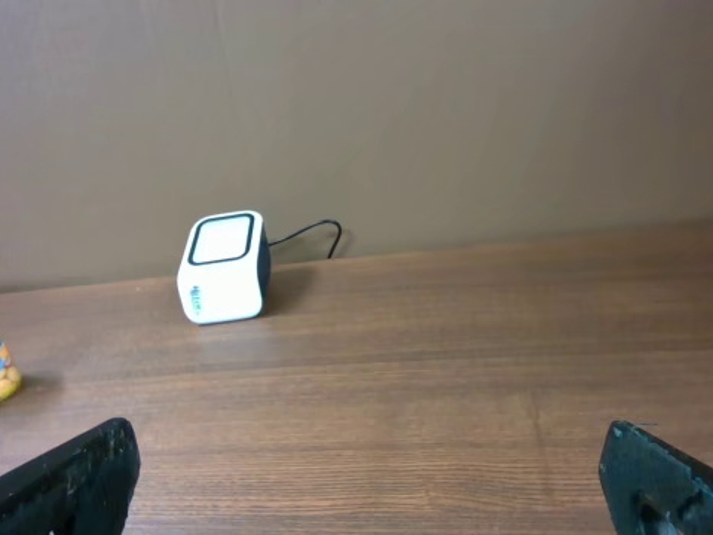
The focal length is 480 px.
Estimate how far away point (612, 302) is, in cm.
45.8
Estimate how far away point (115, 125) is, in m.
0.61
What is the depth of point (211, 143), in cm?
60.9
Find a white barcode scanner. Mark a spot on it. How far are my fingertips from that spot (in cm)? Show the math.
Where the fingertips would meet: pixel (368, 442), depth ≈ 9.5 cm
White barcode scanner: pixel (228, 260), depth ≈ 52.3 cm
Forward = object depth − fingertip depth = 52.3 − 9.5 = 42.8 cm
Right of the fingertips ≈ -15.4 cm
Down from the fingertips ≈ -4.0 cm
Distance = √(forward² + right² + down²) = √(42.8² + (-15.4)² + (-4.0)²) = 45.7 cm
